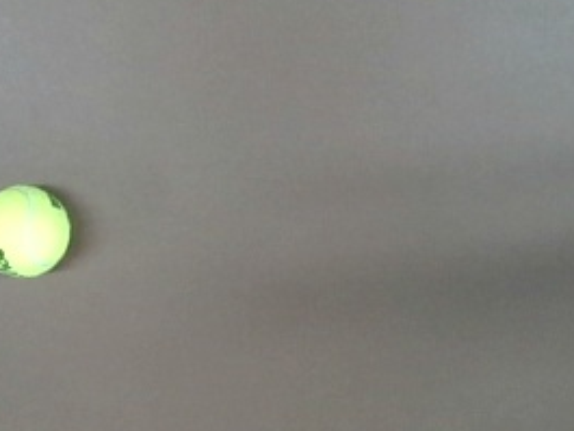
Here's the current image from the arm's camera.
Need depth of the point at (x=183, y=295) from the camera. about 65.3 cm
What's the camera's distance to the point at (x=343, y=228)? about 66.4 cm
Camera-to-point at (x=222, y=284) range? about 65.6 cm
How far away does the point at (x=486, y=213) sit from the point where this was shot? about 67.8 cm
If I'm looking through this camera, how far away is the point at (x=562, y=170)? about 68.2 cm
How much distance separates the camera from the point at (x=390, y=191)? about 66.5 cm
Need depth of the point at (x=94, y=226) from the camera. about 63.6 cm
